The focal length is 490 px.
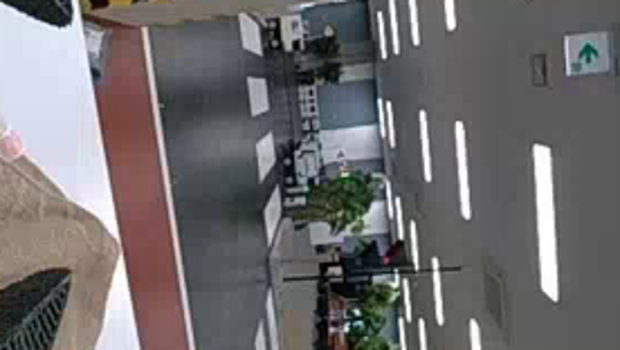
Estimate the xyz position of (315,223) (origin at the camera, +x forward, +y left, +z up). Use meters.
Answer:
(9.341, -0.079, -0.905)

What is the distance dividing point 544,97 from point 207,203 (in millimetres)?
2778

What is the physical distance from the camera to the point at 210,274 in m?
3.841

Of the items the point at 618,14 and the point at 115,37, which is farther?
the point at 618,14

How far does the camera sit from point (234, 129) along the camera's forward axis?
539.0cm

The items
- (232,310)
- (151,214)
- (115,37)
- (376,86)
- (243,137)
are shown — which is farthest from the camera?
(376,86)

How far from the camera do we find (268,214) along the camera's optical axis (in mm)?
7046

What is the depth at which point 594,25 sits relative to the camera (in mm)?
3071

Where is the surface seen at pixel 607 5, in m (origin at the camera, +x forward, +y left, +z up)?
(2.899, -1.709, 0.983)

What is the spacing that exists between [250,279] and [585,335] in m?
3.098

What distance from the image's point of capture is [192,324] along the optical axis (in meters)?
3.326

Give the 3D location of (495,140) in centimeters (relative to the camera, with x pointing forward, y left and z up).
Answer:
(517.5, -188.9, 36.6)

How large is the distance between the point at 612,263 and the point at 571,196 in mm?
573

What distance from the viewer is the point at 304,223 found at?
9.079 metres

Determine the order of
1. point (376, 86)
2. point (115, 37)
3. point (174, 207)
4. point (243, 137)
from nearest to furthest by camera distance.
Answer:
point (115, 37), point (174, 207), point (243, 137), point (376, 86)

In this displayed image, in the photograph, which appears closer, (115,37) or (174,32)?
(115,37)

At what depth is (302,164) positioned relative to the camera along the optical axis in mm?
9291

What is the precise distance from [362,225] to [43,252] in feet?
29.513

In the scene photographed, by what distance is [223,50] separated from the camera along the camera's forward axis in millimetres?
5178

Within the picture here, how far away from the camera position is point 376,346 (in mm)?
9920

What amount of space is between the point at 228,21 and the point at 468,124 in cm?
316.1

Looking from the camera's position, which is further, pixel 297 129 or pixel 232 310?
pixel 297 129

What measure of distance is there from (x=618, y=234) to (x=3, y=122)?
3.513 meters
